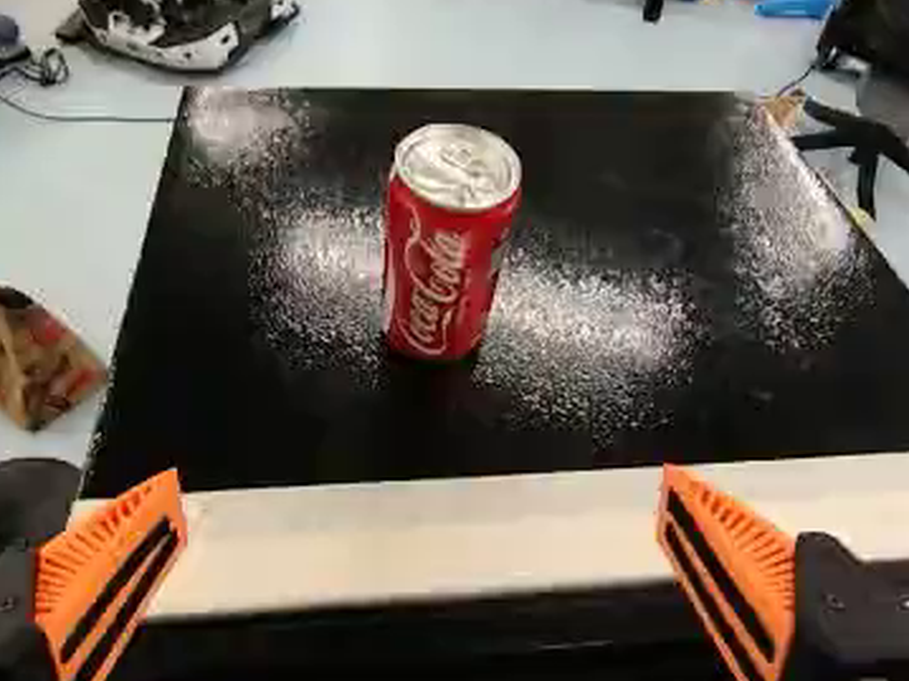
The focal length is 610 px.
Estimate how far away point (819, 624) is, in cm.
11.6
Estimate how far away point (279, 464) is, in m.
0.28
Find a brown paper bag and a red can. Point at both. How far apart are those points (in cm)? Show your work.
Brown paper bag: at (8, 332), depth ≈ 97.6 cm
Red can: at (446, 251), depth ≈ 25.6 cm
Offset in the image plane ≈ 67.0 cm
Depth offset = 97.6 - 25.6 = 72.0 cm
Straight-line distance = sqrt(offset in the image plane^2 + depth offset^2) = sqrt(67.0^2 + 72.0^2) = 98.4 cm
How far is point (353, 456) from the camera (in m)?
0.29
